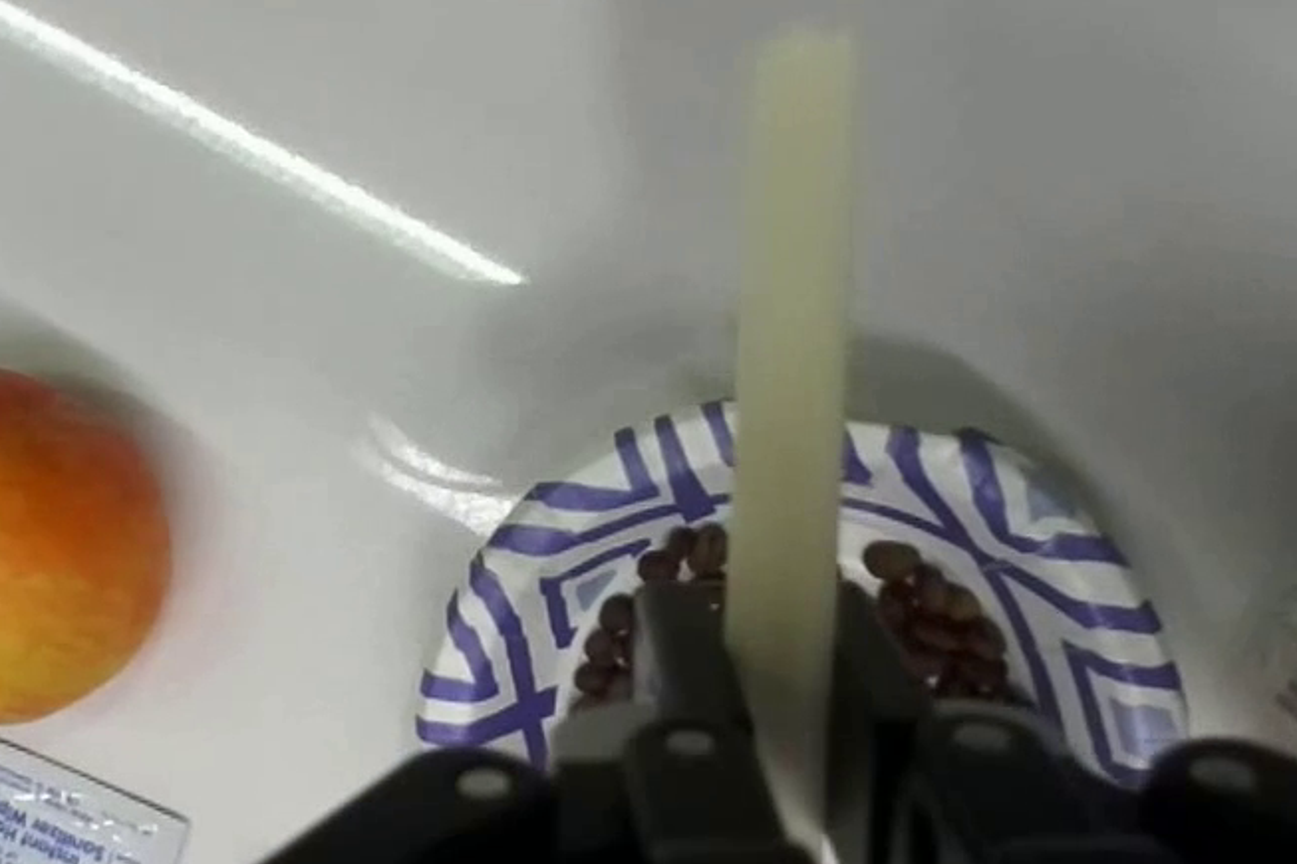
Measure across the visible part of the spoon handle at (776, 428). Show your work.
Physical span ≈ 1.2 cm
Endpoints: (735, 427), (844, 431)
Span in pixels = √((844 - 735)² + (431 - 427)²) = 109 px
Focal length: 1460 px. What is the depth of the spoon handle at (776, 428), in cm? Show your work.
Depth = focal length × physical span / span in pixels = 1460 × 1.2 / 109 = 16.1 cm
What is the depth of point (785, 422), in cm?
15.6
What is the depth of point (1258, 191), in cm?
29.4
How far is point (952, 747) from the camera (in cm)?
12.6
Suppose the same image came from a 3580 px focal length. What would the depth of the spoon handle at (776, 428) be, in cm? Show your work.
Depth = focal length × physical span / span in pixels = 3580 × 1.2 / 109 = 39.4 cm
